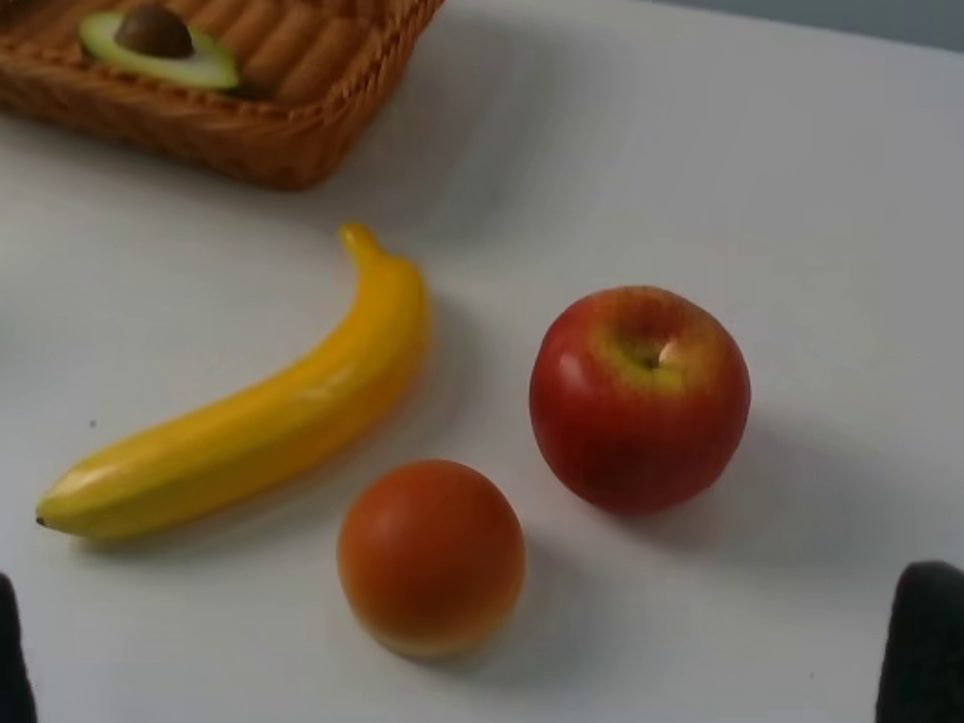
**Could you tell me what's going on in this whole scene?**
A yellow banana, a red apple and a round orange-brown item lie on a white surface. At the top left is a brown woven basket with half an avocado in it, its pit still in place. Dark gripper fingertips show at the lower left and right edges.

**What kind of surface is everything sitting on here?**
A plain white tabletop

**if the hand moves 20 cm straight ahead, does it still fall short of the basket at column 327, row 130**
Yes

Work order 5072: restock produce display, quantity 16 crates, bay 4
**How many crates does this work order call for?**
The work order calls for 16 crates.

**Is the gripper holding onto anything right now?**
No, it isn't holding anything

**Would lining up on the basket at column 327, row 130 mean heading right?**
No

